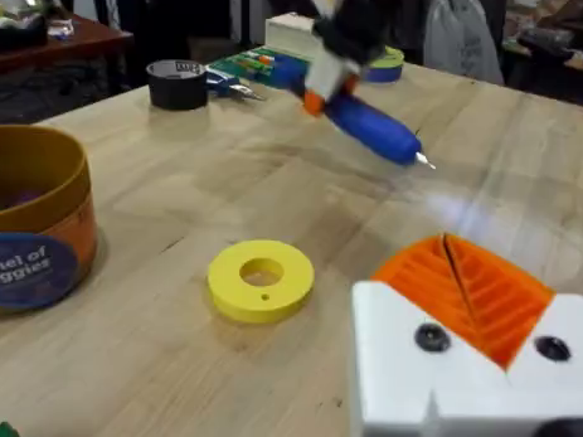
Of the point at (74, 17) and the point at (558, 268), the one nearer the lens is the point at (558, 268).
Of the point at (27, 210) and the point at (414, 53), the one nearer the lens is the point at (27, 210).
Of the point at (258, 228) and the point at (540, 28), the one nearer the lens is the point at (258, 228).
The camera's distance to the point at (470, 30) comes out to 1.48 m.
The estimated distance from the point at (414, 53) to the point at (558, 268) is 1.41 m.
